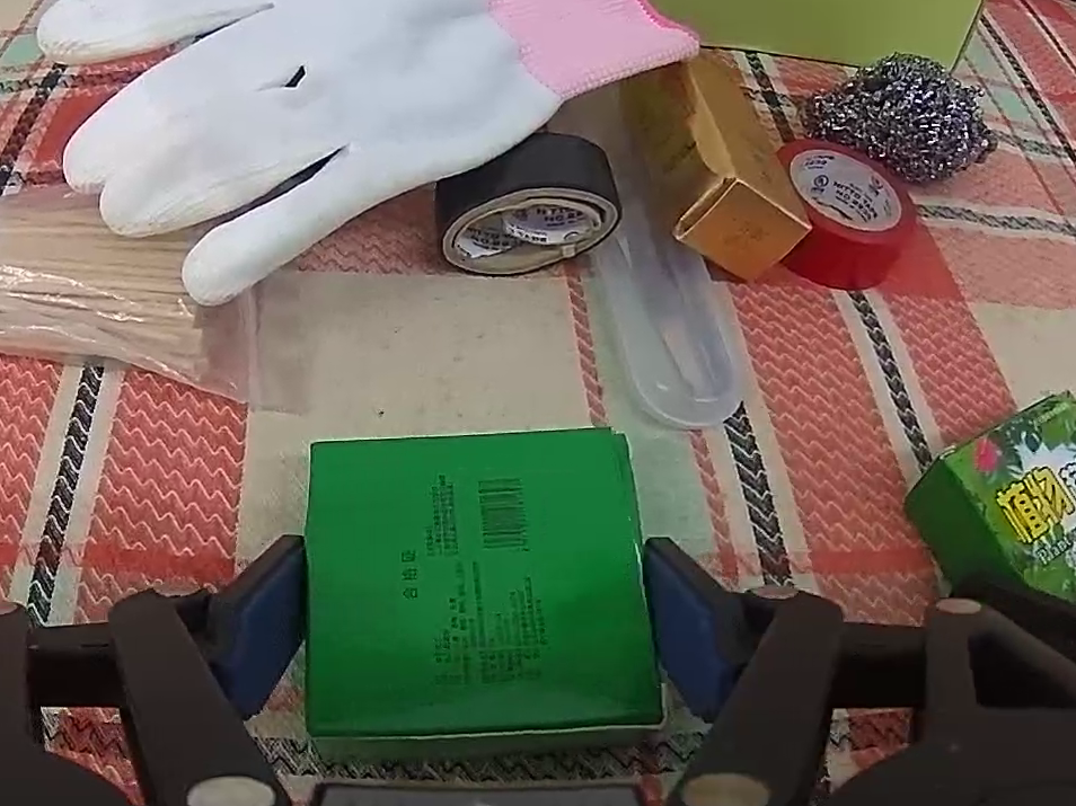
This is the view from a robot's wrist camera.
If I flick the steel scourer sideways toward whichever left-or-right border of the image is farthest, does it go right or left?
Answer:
left
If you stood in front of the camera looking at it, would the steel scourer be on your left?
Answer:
yes
